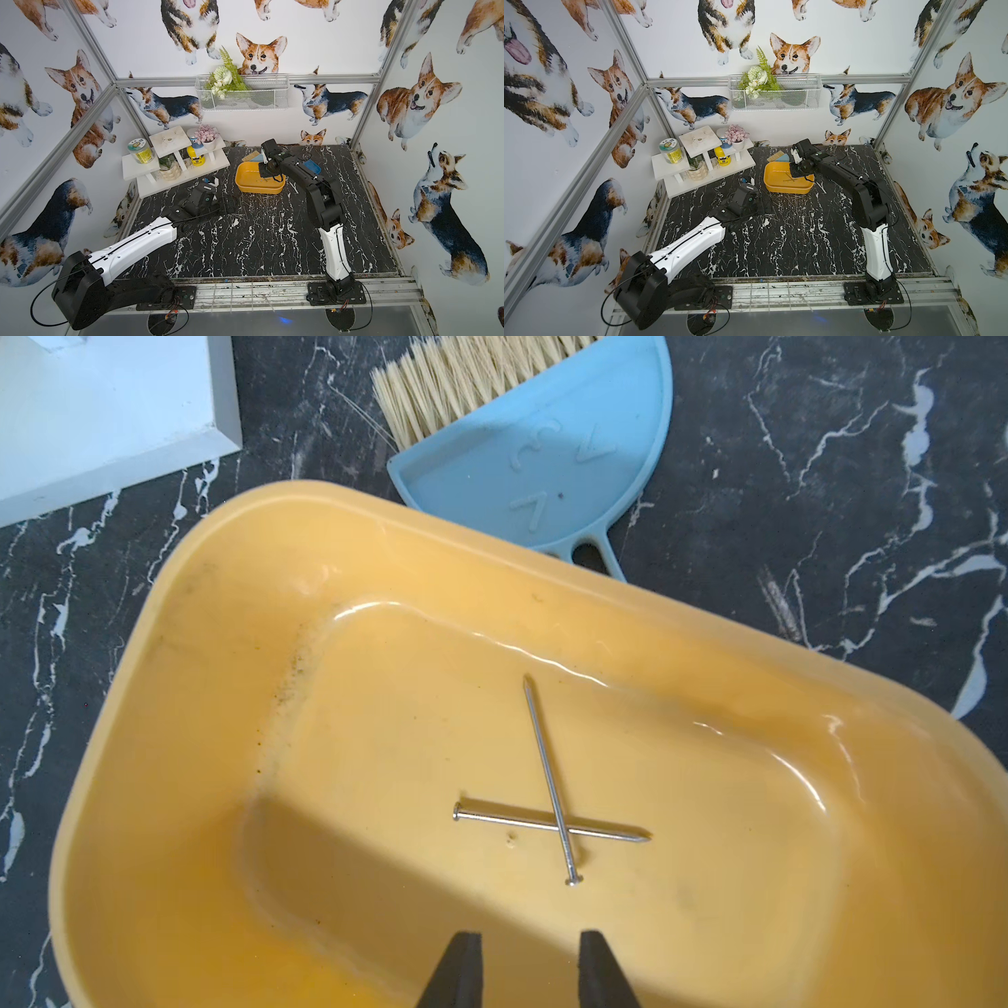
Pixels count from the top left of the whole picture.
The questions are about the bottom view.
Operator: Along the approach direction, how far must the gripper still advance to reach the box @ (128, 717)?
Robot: approx. 2.4 in
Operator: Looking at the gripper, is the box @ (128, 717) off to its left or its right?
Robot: left
